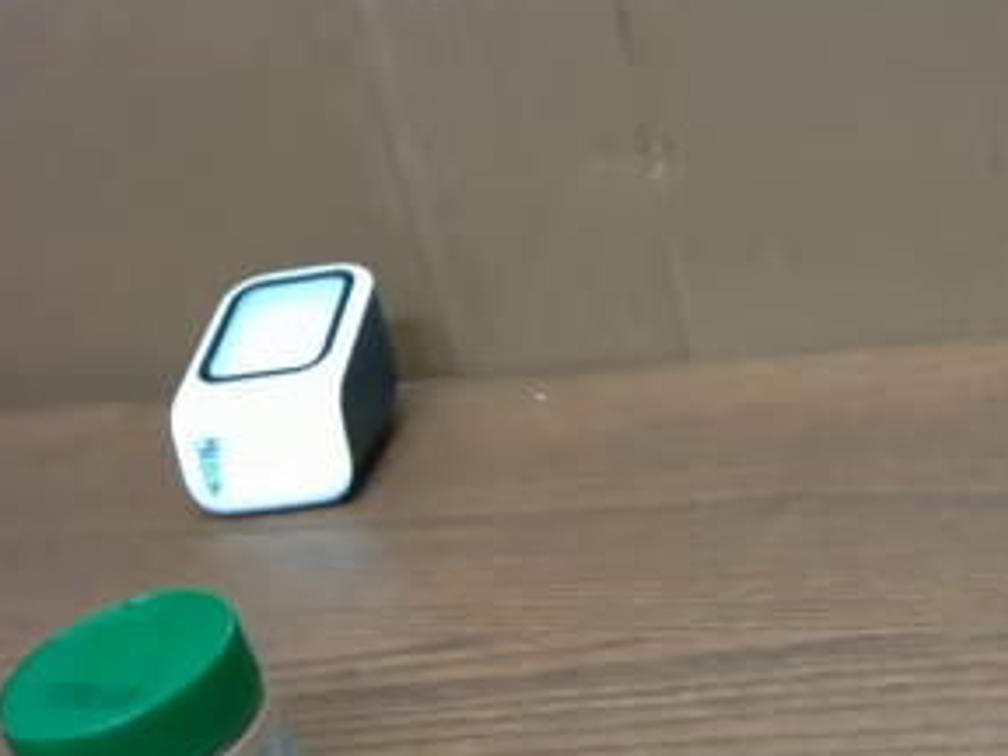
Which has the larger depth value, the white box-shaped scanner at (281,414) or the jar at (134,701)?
white box-shaped scanner

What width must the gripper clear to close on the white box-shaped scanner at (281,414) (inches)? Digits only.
4.4

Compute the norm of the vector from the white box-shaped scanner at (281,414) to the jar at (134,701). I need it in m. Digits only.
0.266

